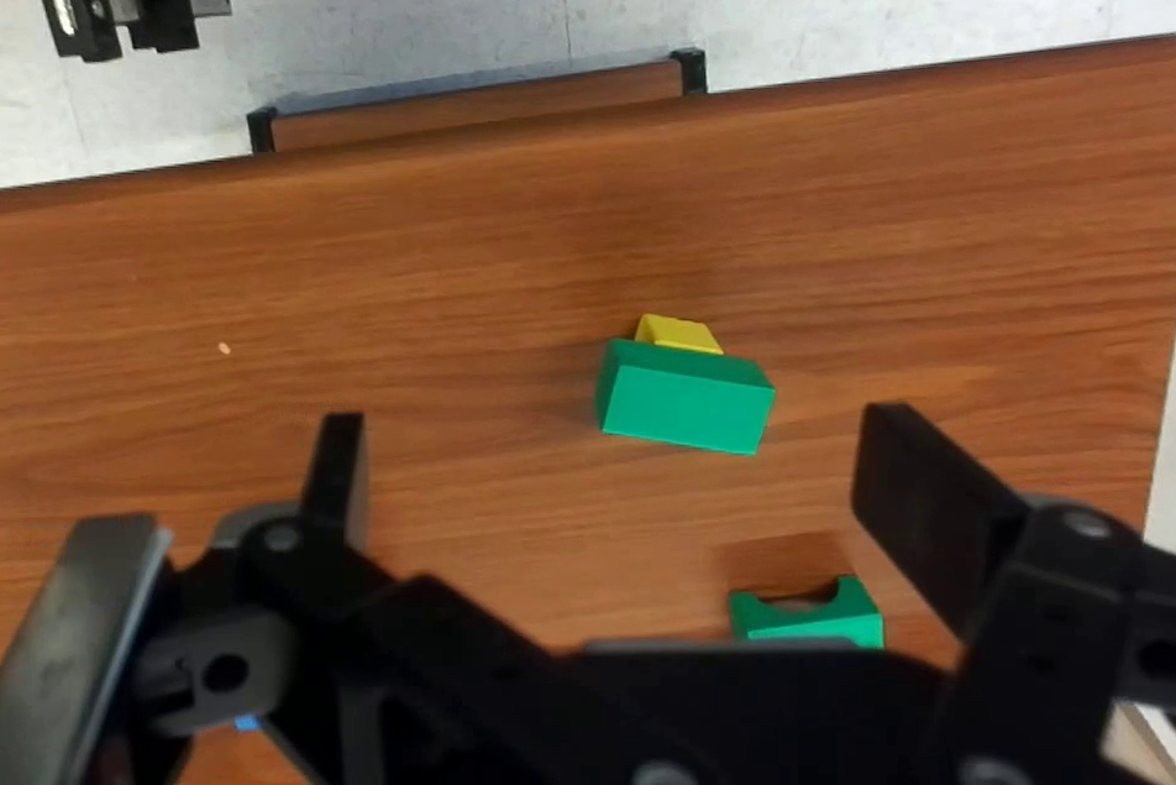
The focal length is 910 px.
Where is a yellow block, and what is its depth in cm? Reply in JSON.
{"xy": [667, 331], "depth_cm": 37.5}
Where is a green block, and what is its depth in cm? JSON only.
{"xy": [678, 397], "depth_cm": 34.1}
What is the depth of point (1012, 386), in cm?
39.5
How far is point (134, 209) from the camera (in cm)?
38.3
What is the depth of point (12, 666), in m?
0.090
